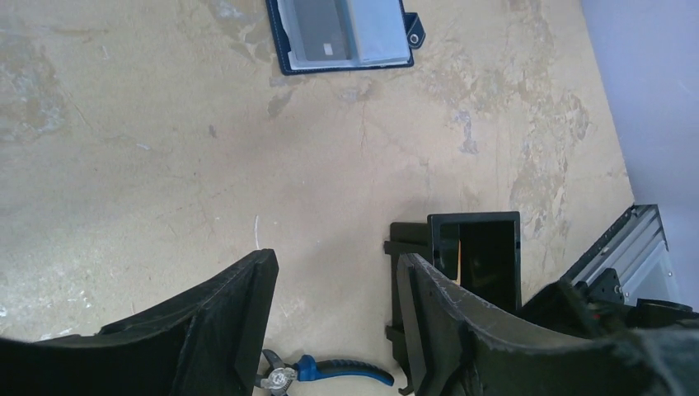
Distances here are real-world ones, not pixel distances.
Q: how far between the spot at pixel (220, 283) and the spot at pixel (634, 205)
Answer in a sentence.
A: Going straight from the spot at pixel (220, 283) to the spot at pixel (634, 205) covers 78.5 centimeters.
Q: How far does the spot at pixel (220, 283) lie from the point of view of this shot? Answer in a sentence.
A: The distance from the camera to the spot at pixel (220, 283) is 10.2 centimeters.
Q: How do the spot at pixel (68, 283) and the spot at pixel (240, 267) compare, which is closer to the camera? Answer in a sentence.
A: Looking at the spot at pixel (68, 283) and the spot at pixel (240, 267), the camera sits closer to the spot at pixel (240, 267).
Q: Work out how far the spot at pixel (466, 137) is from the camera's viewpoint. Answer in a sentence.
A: From the lens, the spot at pixel (466, 137) is about 44.5 centimeters away.
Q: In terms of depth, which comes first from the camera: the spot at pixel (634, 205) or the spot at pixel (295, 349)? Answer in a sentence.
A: Comparing the spot at pixel (634, 205) and the spot at pixel (295, 349), the smaller distance from the camera belongs to the spot at pixel (295, 349).
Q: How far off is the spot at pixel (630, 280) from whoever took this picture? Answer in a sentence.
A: The camera is separated from the spot at pixel (630, 280) by 61.8 centimeters.
